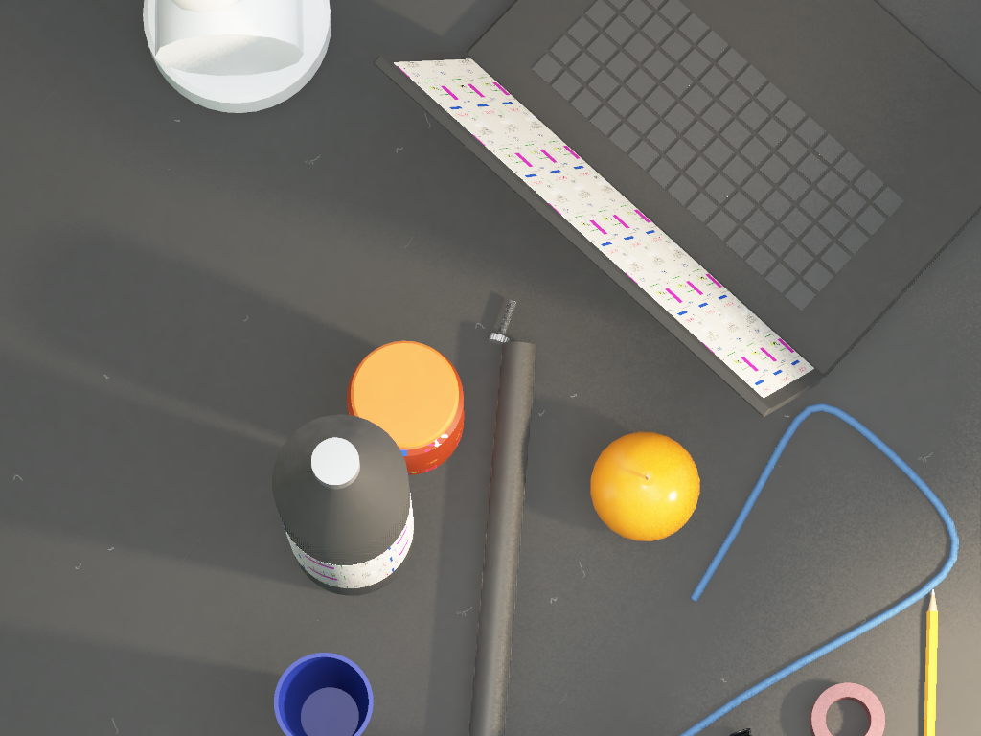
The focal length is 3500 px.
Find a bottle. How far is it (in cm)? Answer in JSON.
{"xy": [345, 503], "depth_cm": 220.8}
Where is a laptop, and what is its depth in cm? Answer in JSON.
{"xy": [725, 162], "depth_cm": 252.3}
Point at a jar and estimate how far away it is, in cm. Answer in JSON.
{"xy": [411, 401], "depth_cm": 239.2}
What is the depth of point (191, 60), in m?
2.44
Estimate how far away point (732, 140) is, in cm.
252.5
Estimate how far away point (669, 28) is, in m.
2.54
